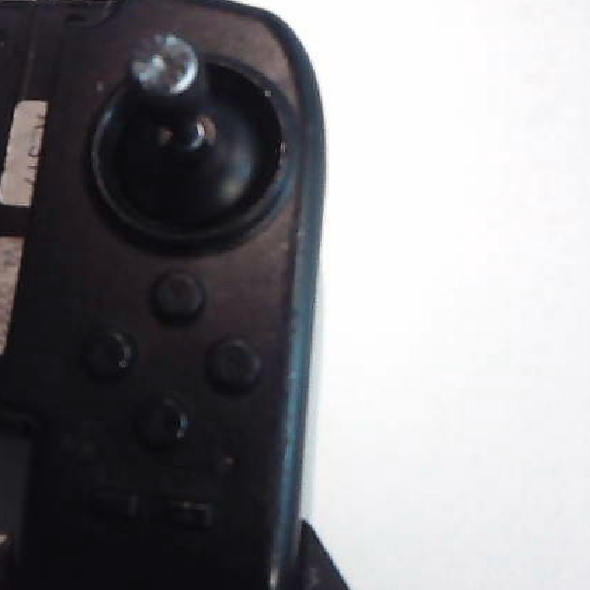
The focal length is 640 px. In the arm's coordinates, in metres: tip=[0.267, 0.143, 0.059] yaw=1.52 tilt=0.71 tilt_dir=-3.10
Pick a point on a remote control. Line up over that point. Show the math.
Remote control: at (44, 207)
Where the gripper would land: (166, 555)
Offset right in the picture ≈ -0.021 m
Offset up in the picture ≈ 0.053 m
Picture right, in the arm's axes = (cos(yaw), sin(yaw)) = (cos(1.52), sin(1.52)) = (0.051, 0.999)
Picture up, in the arm's axes = (-sin(yaw), cos(yaw)) = (-0.999, 0.051)
Move = offset right × picture right + offset up × picture up = -0.021 × (0.051, 0.999) + 0.053 × (-0.999, 0.051) = (-0.054, -0.018) m
Target = tip + move = (0.267, 0.143) + (-0.054, -0.018) = (0.213, 0.125) m
Distance to move = √((-0.054)² + (-0.018)²) = 0.057 m
Lined up before the move (within 0.02 m)? 0.057 ≥ 0.02, so no
